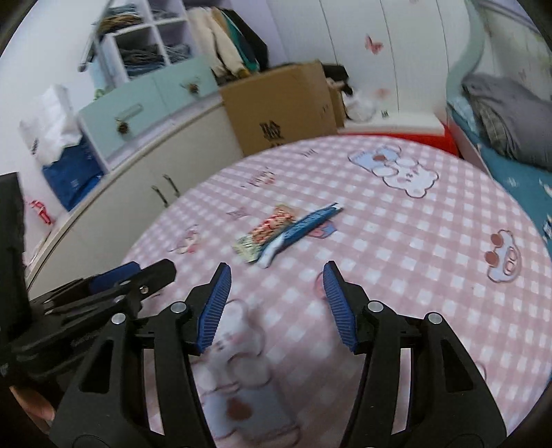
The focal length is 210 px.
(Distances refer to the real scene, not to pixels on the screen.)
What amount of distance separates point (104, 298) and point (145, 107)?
36.28 inches

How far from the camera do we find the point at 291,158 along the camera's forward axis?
13.72 inches

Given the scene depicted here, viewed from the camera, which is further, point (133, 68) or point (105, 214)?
point (133, 68)

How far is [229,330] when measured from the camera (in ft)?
0.501

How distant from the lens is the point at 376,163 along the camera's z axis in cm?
26.7

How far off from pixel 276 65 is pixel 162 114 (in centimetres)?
91.5

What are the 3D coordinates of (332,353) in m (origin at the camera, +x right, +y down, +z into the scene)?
(0.038, 0.096, 0.119)

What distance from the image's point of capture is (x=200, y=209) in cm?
31.2

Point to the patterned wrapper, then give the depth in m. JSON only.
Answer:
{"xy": [266, 231], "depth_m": 0.214}

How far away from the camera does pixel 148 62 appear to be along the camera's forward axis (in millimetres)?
655

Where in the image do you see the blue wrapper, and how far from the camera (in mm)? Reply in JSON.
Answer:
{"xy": [304, 227], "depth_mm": 206}

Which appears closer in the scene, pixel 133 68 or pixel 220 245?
pixel 220 245

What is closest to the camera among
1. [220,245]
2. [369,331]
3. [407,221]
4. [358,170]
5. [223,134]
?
[369,331]

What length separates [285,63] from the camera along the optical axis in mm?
1221

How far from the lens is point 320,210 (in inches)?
8.57

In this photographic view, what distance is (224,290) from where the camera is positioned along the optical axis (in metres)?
0.102

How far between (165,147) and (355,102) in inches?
42.53

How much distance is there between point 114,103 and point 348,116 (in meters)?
1.289

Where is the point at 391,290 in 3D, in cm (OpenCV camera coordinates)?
(8.7, 6.0, 13.8)
